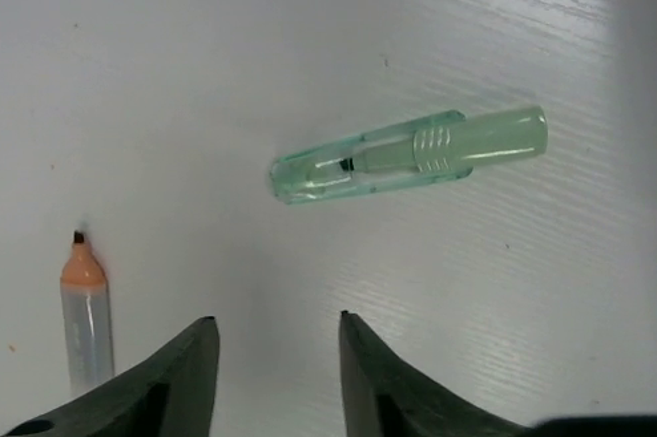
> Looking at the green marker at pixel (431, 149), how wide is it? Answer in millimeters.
26 mm.
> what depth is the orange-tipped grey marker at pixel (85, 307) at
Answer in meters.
0.269 m.
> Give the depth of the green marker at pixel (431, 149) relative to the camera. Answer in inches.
8.2 in.
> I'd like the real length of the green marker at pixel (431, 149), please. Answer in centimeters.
11.4 cm.
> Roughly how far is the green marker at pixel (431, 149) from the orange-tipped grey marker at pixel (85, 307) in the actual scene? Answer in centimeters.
18.6 cm.
